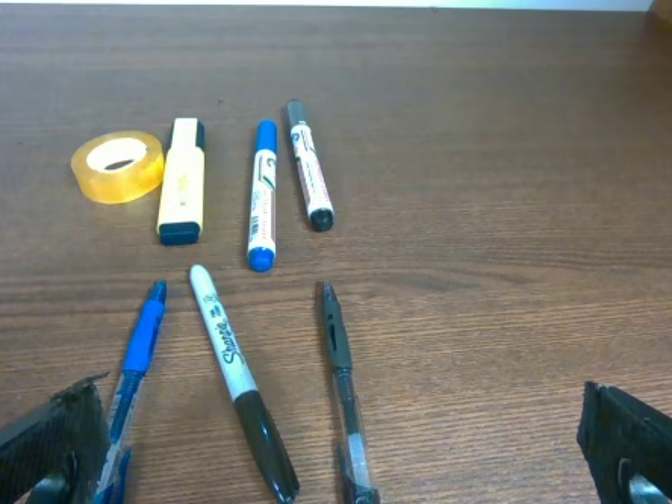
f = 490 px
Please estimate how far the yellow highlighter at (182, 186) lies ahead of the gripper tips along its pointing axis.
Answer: 8.7 inches
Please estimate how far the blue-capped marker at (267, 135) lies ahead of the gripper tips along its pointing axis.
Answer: 11.2 inches
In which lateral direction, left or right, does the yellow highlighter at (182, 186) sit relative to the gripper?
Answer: left
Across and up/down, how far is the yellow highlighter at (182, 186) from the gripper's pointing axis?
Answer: 4.2 inches to the left, 1.3 inches down
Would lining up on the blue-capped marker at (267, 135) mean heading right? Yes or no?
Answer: no
